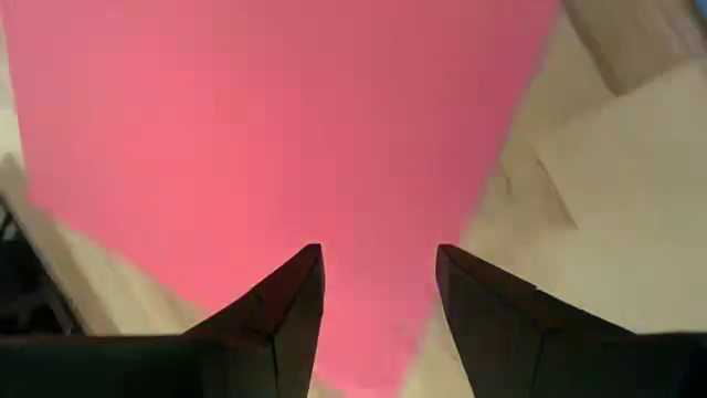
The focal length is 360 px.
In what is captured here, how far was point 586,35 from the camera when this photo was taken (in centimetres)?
10.6

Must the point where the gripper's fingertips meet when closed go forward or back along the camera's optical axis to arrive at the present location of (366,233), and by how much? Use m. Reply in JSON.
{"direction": "forward", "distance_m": 0.047}

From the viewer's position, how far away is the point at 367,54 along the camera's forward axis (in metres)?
0.135

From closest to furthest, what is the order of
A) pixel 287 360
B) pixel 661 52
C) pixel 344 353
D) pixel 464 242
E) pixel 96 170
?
pixel 287 360 < pixel 661 52 < pixel 464 242 < pixel 344 353 < pixel 96 170

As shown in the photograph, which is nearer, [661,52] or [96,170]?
[661,52]

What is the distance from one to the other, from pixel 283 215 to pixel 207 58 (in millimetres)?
81

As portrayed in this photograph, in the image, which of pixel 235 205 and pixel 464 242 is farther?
pixel 235 205

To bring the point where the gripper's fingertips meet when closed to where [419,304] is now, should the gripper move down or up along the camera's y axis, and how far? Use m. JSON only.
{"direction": "down", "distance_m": 0.026}

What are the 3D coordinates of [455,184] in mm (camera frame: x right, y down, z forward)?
(38, -6, 134)

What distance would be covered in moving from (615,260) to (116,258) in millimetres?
281

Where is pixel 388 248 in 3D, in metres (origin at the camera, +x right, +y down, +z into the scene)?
(0.014, 0.020, 0.154)

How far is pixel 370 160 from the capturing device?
0.146 metres

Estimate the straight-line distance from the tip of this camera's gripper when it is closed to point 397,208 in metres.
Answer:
0.041

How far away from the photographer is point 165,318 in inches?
9.47

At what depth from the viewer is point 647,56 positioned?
4.00 inches

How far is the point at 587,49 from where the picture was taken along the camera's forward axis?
10.7 centimetres

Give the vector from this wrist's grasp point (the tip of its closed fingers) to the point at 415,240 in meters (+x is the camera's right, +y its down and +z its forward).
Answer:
(0.015, -0.002, 0.038)

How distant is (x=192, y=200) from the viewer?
0.197m

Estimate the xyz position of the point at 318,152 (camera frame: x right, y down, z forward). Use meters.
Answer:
(-0.015, -0.021, 0.155)

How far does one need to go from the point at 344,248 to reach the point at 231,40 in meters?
0.105

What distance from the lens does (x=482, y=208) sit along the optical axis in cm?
13.3

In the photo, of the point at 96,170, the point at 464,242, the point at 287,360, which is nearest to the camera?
the point at 287,360

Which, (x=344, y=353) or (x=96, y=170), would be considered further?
(x=96, y=170)

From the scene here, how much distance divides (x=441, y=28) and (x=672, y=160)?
8.1cm

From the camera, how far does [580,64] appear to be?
0.109 m

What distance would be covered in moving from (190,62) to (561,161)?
165mm

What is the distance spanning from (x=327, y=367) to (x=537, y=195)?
0.441 ft
